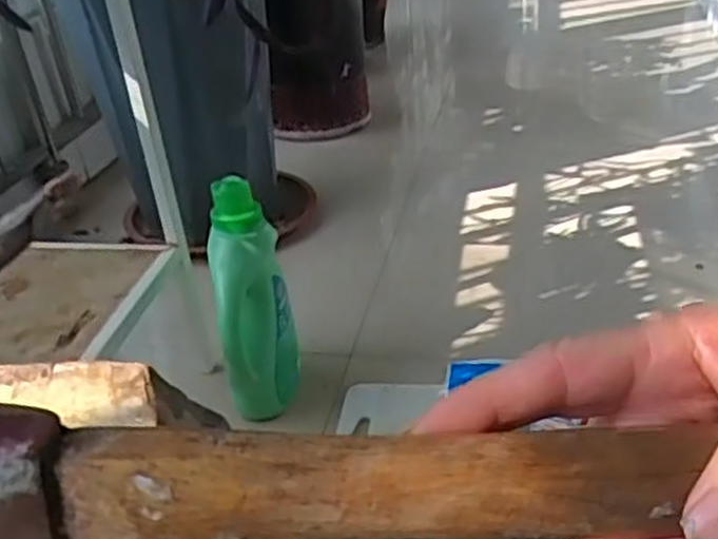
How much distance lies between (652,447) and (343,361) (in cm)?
109.1

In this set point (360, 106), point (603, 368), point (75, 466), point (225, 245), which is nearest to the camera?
point (75, 466)

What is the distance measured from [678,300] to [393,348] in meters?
0.49

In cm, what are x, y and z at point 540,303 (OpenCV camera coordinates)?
(30.9, 5.7, 135.0)

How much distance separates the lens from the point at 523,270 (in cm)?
143.4

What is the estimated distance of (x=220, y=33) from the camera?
1.46 m

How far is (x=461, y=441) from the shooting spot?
18.5 centimetres

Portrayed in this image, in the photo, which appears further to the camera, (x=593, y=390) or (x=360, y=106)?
(x=360, y=106)

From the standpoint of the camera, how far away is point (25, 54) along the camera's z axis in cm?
175.1

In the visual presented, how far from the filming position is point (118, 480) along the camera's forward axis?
0.18m

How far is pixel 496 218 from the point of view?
5.356 ft

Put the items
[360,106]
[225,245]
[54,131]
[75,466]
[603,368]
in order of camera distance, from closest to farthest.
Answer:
[75,466]
[603,368]
[225,245]
[54,131]
[360,106]

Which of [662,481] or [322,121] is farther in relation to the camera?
[322,121]

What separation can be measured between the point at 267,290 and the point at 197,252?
0.41 m

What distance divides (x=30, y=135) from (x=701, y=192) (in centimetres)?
134.5

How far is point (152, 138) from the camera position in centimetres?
110.2

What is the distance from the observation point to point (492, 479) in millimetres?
181

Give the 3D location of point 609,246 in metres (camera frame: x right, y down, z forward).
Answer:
(0.472, -0.043, 1.489)

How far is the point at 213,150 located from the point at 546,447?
142.9 cm

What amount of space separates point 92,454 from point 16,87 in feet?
5.43

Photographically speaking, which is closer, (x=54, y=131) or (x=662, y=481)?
(x=662, y=481)

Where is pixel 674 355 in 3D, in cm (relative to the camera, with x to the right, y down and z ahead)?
(8.0, 2.2, 19.8)

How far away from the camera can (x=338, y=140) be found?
2.12m
